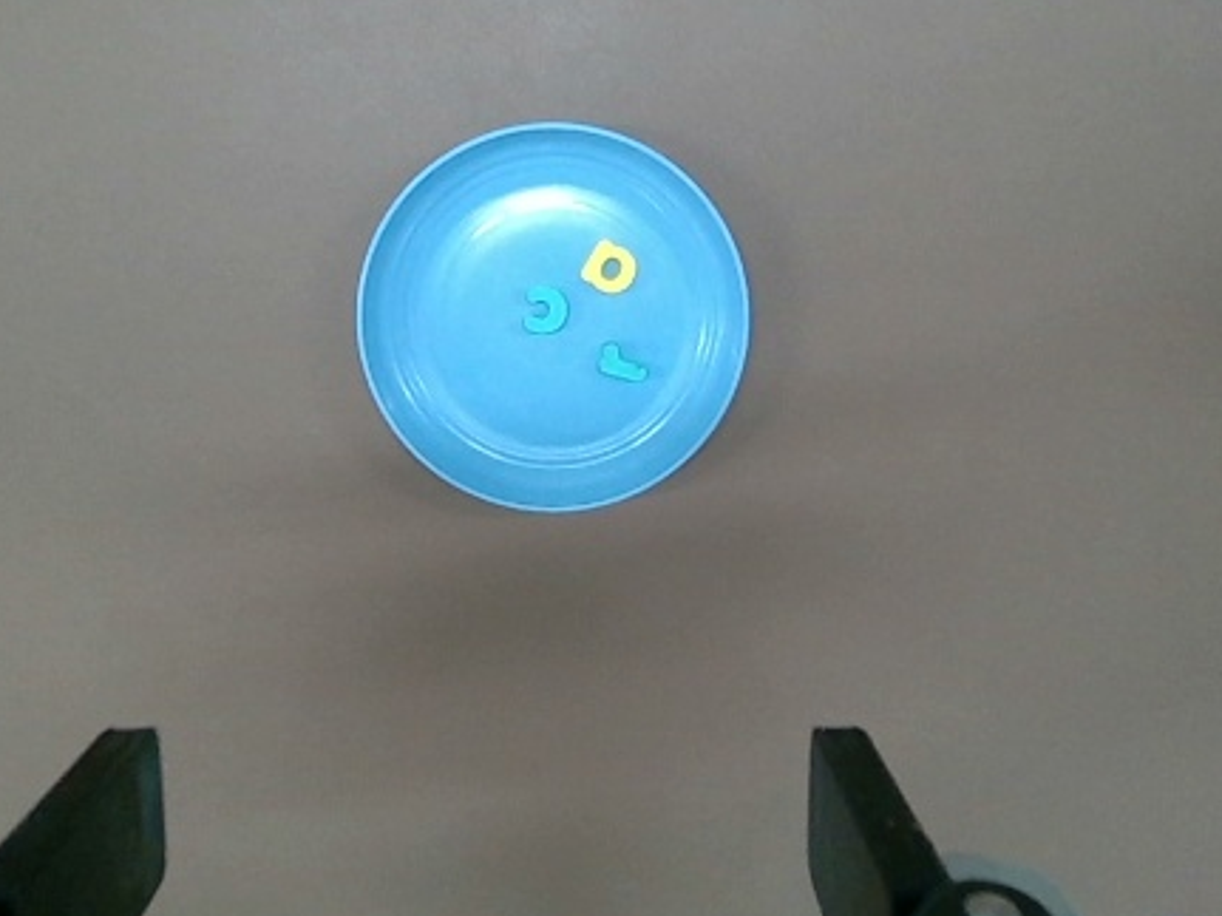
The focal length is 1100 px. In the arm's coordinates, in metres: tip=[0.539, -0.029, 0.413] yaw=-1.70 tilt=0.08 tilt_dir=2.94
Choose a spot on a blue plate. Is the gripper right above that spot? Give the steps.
Blue plate: pixel (554, 324)
Where the gripper would land: (543, 327)
Gap right in the picture: about 0.005 m
Gap up in the picture: about 0.002 m
Picture right, in the arm's axes = (cos(yaw), sin(yaw)) = (cos(-1.70), sin(-1.70)) = (-0.129, -0.992)
Picture up, in the arm's axes = (-sin(yaw), cos(yaw)) = (0.992, -0.129)
Move = gap right * picture right + gap up * picture up = 0.005 * (-0.129, -0.992) + 0.002 * (0.992, -0.129) = (0.001, -0.005) m
Goal = tip + move = (0.539, -0.029) + (0.001, -0.005) = (0.540, -0.034) m
Length of the move = sqrt(0.001^2 + (-0.005)^2) = 0.005 m
Lined up (within 0.02 m)? 0.005 < 0.02, so yes
